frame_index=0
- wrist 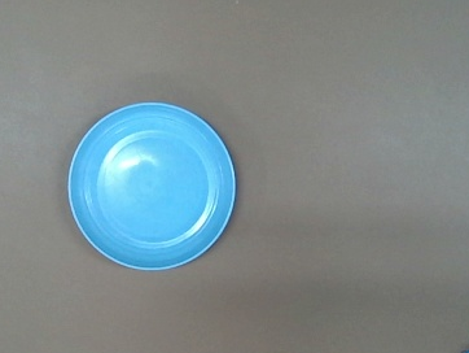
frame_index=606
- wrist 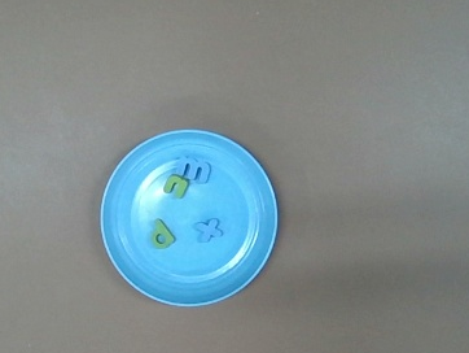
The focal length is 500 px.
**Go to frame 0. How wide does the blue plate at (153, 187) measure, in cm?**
20.1 cm

